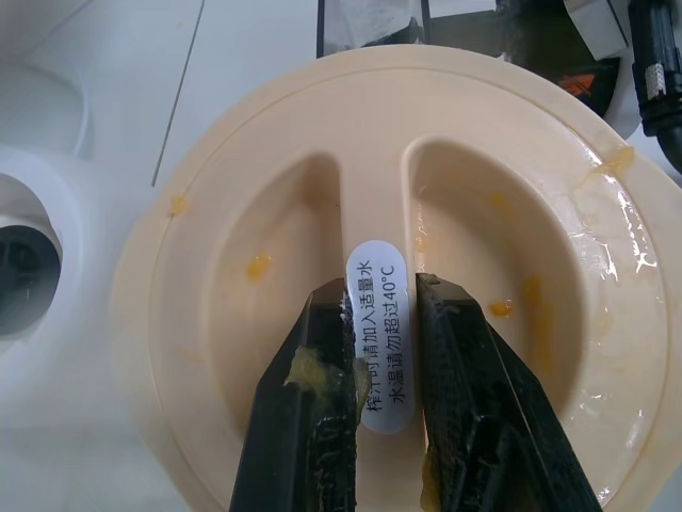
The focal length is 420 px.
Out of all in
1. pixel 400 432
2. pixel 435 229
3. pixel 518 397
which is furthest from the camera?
pixel 435 229

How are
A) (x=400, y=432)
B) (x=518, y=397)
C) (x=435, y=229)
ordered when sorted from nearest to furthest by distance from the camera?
(x=518, y=397), (x=400, y=432), (x=435, y=229)

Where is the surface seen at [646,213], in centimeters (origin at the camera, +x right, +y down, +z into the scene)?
(7.0, -0.9, 9.4)

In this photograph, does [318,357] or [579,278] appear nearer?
[318,357]

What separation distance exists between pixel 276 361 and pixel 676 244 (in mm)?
91

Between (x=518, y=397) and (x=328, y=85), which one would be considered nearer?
(x=518, y=397)

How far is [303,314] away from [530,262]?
5.9 cm

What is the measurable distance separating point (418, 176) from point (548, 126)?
34 mm

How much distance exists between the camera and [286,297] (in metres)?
0.114

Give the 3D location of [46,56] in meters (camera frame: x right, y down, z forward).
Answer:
(-0.252, -0.172, 0.359)

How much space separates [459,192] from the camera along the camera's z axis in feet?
0.360

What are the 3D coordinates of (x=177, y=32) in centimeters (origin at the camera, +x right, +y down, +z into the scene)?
(-13.4, -18.6, 34.7)

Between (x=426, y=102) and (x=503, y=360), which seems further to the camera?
(x=426, y=102)

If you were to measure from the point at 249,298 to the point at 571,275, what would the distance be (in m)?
0.078

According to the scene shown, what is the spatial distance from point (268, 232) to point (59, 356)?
3.79 inches

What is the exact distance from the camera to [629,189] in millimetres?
96

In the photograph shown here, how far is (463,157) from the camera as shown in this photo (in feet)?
0.337

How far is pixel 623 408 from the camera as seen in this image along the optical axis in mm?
85

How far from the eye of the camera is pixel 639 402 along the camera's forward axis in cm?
8.5

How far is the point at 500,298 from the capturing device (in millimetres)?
107

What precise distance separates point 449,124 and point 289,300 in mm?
61

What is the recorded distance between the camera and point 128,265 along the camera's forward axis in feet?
0.345

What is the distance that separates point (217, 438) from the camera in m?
0.096
